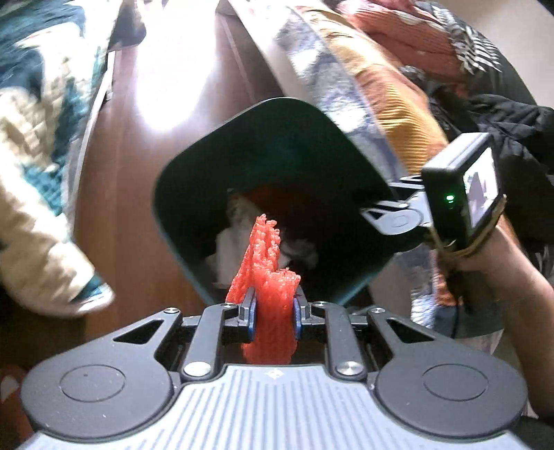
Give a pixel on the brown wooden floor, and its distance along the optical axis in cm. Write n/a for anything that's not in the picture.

(138, 173), 51.0 cm

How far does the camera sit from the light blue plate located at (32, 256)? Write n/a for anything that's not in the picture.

n/a

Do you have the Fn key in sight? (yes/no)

No.

